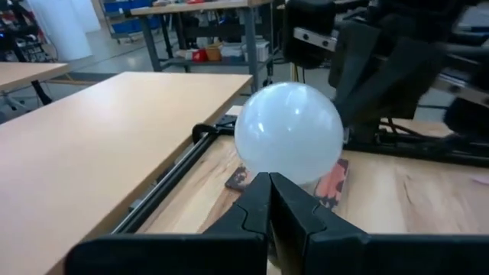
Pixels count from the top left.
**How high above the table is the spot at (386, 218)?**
Its height is 0 millimetres.

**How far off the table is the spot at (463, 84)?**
It's 275 millimetres up.

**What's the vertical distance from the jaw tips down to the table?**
The drop is 270 millimetres.

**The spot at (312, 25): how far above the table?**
Its height is 309 millimetres.

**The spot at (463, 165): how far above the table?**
Its height is 0 millimetres.

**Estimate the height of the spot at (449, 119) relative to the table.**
It's 245 millimetres up.

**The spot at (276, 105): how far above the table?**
It's 292 millimetres up.

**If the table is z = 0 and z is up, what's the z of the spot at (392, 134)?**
Its height is 28 millimetres.

